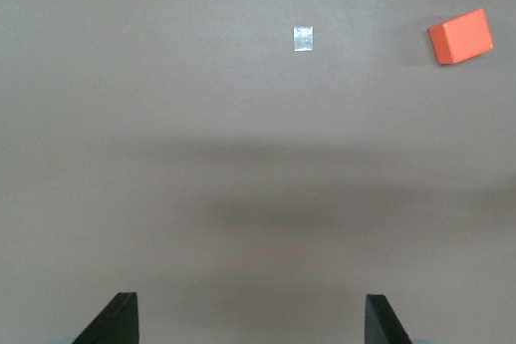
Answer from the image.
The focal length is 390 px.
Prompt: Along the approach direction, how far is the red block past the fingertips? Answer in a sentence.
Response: Depth-wise, along the approach, the red block lies in front of the fingers by 306 mm.

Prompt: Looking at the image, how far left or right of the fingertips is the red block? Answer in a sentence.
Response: Compared with the fingertips, the red block sits off to the side by 227 mm to the right.

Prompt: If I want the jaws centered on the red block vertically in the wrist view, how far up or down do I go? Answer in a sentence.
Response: In gripper coordinates, the vertical delta from the gripper's pointing axis to the red block is 176 mm up.

